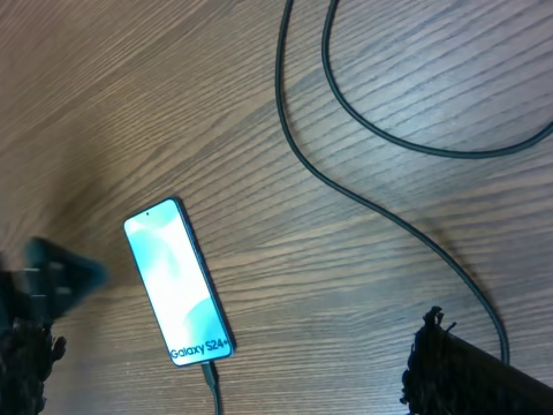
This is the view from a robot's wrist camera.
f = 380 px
- The phone at pixel column 189, row 316 — depth?
- 0.362 m
- how long is the phone at pixel column 189, row 316
- 0.158 m
